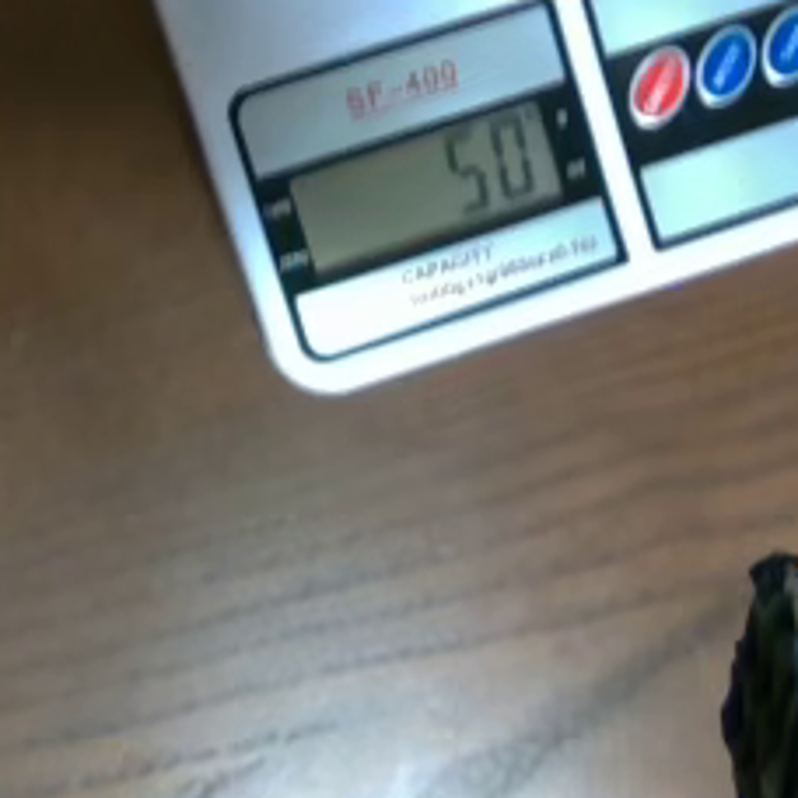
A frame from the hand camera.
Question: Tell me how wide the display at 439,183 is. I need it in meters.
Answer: 0.020

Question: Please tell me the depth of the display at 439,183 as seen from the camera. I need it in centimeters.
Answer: 22.2

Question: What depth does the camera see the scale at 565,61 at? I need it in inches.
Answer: 8.8

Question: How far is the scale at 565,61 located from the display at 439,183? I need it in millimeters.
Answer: 35

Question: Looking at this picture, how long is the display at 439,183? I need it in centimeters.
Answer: 5.2

